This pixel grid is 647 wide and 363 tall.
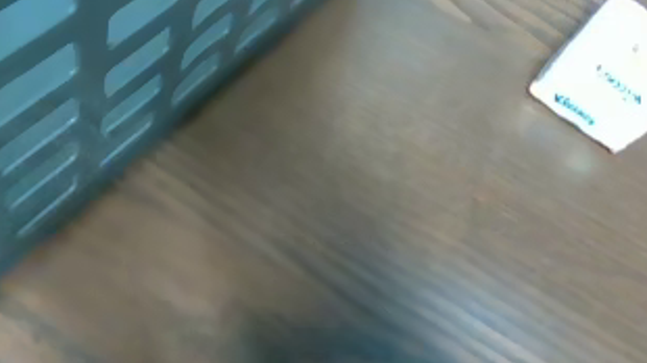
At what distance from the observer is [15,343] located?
22.8 cm

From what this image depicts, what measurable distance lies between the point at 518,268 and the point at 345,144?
0.09 m

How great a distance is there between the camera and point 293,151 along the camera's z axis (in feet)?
0.98

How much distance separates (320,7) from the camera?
1.122 ft

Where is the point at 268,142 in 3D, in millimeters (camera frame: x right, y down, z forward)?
(-25, -17, 296)

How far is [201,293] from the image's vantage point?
0.26m

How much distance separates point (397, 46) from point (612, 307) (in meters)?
0.15

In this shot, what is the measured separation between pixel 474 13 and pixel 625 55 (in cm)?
7.6

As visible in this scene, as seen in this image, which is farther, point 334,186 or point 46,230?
point 334,186

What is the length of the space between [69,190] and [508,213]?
0.622 feet

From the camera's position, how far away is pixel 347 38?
0.34m

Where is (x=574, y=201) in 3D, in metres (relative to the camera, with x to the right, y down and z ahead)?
(0.115, 0.010, 0.324)

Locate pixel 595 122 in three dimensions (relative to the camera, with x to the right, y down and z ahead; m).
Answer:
(0.129, -0.028, 0.338)

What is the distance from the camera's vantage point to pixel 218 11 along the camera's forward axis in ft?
0.69

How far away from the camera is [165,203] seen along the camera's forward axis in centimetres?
27.0

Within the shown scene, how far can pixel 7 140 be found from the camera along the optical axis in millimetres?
158

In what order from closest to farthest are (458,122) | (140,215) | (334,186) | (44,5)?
(44,5) → (140,215) → (334,186) → (458,122)

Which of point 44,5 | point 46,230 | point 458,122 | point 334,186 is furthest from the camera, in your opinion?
point 458,122

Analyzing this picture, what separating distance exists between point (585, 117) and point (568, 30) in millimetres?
64

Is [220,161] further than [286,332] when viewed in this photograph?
Yes

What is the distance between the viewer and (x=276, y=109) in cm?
30.6

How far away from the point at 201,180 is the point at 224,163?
0.043 feet

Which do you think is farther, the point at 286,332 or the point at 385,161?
the point at 385,161
